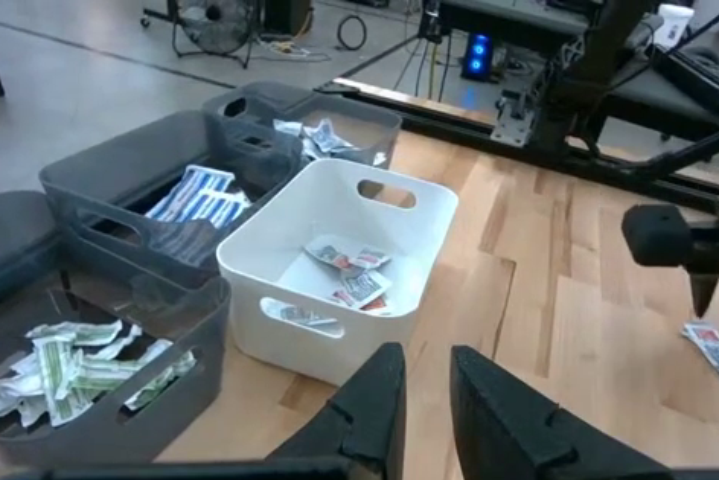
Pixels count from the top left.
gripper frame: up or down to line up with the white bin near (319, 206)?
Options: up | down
down
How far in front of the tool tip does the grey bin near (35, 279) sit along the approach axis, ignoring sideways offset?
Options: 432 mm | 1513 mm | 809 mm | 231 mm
231 mm
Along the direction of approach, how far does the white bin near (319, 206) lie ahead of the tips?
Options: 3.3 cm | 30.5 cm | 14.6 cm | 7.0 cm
30.5 cm
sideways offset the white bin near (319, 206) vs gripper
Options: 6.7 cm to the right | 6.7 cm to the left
6.7 cm to the left
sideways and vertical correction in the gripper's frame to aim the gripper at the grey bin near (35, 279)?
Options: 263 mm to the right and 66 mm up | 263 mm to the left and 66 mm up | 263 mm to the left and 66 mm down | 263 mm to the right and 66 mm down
263 mm to the left and 66 mm down
